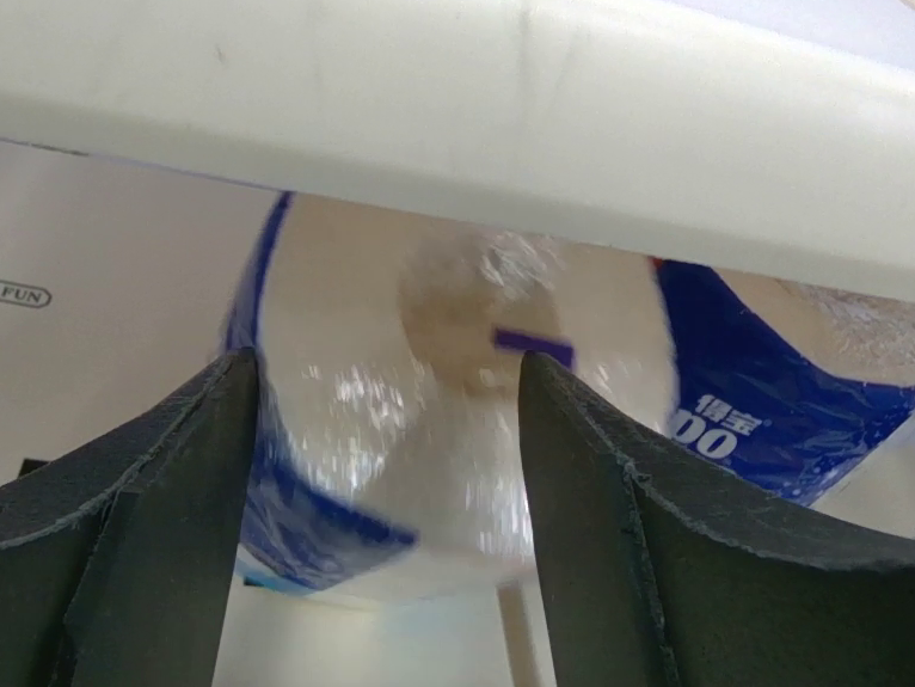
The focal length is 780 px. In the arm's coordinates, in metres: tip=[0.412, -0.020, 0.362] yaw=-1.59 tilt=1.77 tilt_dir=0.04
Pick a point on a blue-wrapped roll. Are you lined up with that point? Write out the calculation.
Blue-wrapped roll: at (459, 430)
Where the gripper would land if lowered straight down: (266, 660)
Offset right in the picture: about 0.015 m
Offset up in the picture: about -0.009 m (measured in the arm's xy plane; from this camera angle, the point appears above the landing spot)
Picture right, in the arm's axes = (cos(yaw), sin(yaw)) = (cos(-1.59), sin(-1.59)) = (-0.019, -1.000)
Picture up, in the arm's axes = (-sin(yaw), cos(yaw)) = (1.000, -0.019)
Move = offset right * picture right + offset up * picture up = 0.015 * (-0.019, -1.000) + (-0.009) * (1.000, -0.019) = (-0.009, -0.015) m
Target = tip + move = (0.412, -0.020) + (-0.009, -0.015) = (0.403, -0.035) m
Distance to move = sqrt((-0.009)^2 + (-0.015)^2) = 0.017 m
Lined up (within 0.02 m)? 0.017 < 0.02, so yes
